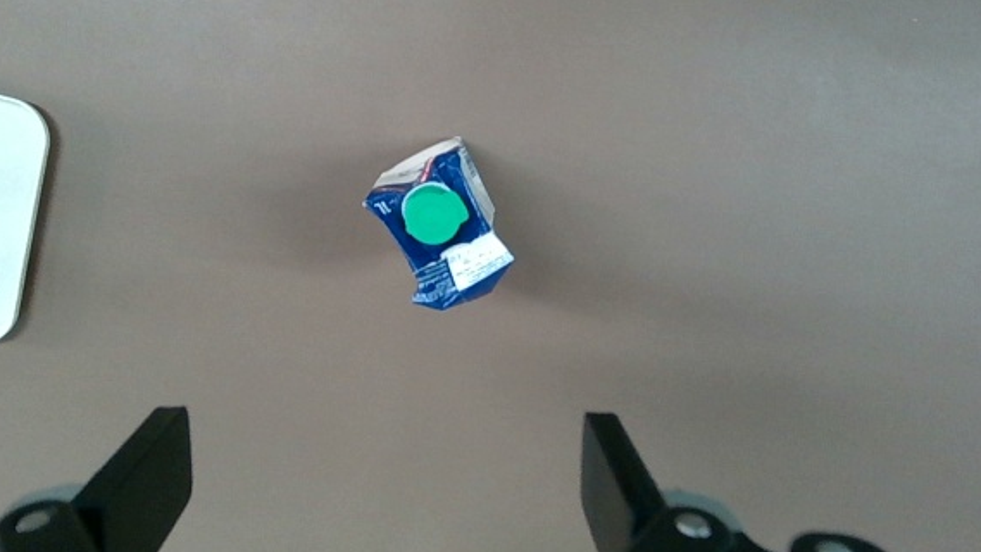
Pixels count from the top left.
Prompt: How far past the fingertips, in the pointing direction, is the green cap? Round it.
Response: 21 cm in the pointing direction.

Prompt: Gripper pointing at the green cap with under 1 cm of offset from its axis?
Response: no

